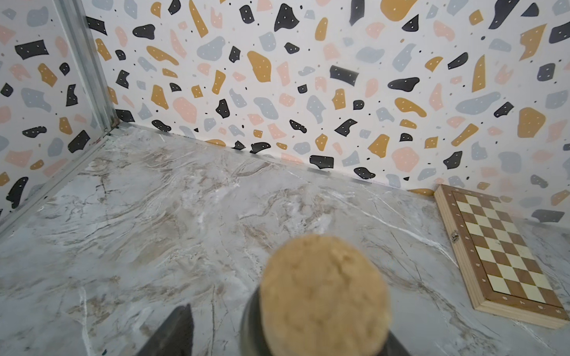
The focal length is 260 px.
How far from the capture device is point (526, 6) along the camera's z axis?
15.23 inches

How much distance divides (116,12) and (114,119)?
24.1 centimetres

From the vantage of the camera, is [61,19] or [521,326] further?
[61,19]

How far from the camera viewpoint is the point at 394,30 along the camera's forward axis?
432 mm

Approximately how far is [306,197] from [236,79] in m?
0.268

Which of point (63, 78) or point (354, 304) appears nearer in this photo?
point (354, 304)

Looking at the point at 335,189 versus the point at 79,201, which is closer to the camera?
the point at 79,201

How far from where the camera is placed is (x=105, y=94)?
0.583 meters

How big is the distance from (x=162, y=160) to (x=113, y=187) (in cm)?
10.3

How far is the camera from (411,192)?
0.600 m

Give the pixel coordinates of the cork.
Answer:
(324, 302)

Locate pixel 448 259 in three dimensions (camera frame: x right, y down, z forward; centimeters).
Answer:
(29.0, 13.5, 48.1)

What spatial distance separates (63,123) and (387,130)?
0.673 metres

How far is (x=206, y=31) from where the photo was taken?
475mm

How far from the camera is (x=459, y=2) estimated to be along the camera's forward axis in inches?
15.60

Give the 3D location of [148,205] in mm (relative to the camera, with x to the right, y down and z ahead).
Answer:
(-243, 45, 454)

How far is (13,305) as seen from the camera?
32.1 cm

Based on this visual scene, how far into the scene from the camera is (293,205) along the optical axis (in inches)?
20.05
